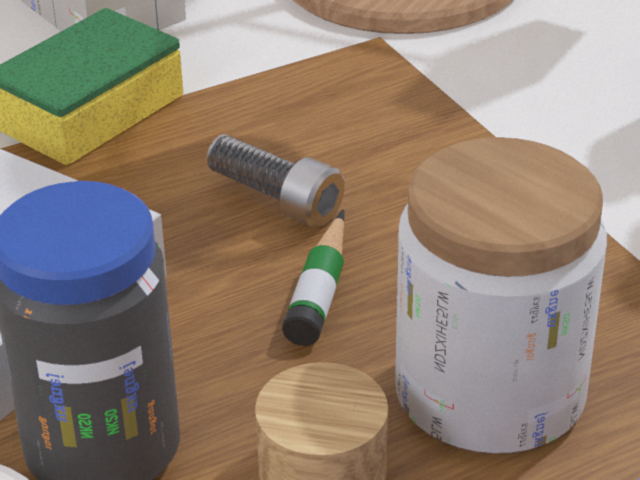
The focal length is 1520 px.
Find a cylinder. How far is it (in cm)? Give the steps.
Location: (322, 425)
Endpoints: (256, 421), (387, 421)
Span in the image = 387 - 256 = 131 px
Physical span ≈ 5.0 cm
Distance from the camera = focal length × physical span / span in the image = 1520 × 5.0 / 131 = 58.0 cm
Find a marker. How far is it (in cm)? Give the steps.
Location: (316, 287)
Endpoints: (302, 271), (336, 282)
Span in the image = √((336 - 302)² + (282 - 271)²) = 36 px
Physical span ≈ 1.6 cm
Distance from the camera = focal length × physical span / span in the image = 1520 × 1.6 / 36 = 67.6 cm
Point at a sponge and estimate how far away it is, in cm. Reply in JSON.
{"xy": [88, 84], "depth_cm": 77.6}
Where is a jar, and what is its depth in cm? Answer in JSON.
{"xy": [87, 334], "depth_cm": 54.2}
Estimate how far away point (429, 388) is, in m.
0.60
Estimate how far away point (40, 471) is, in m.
0.59
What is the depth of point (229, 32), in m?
0.89
